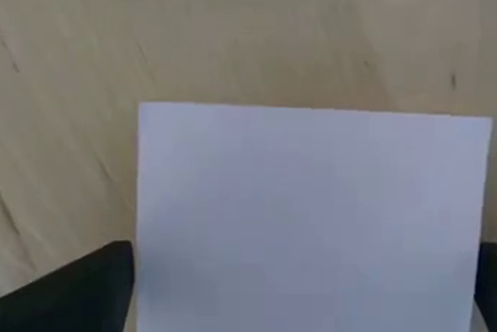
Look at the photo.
whats the distance gripper tips -> the square pink notepad near (311, 268) 3 millimetres.
